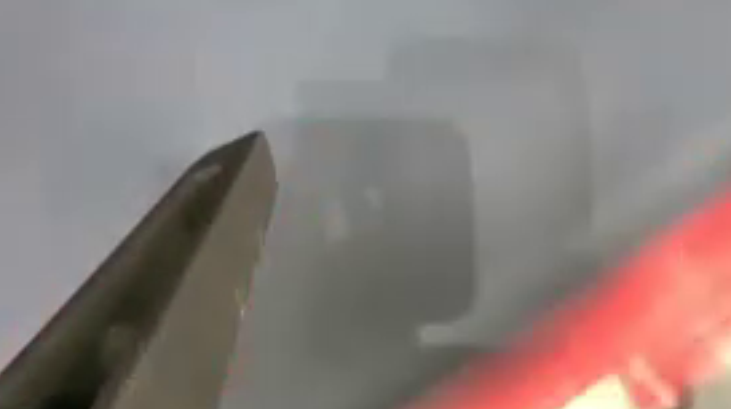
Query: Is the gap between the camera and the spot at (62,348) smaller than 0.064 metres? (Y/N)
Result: N
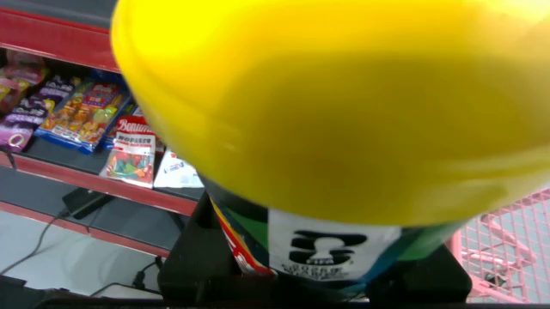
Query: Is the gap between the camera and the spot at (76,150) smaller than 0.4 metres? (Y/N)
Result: N
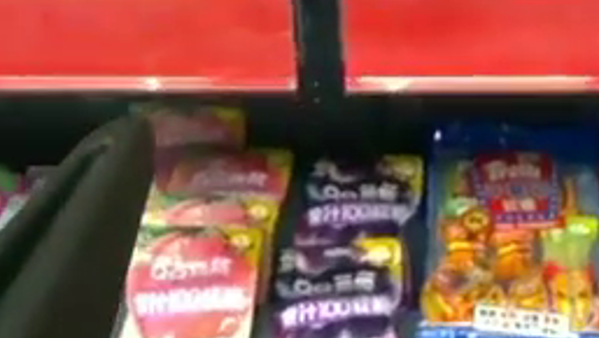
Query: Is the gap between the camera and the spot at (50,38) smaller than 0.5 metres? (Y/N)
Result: Y
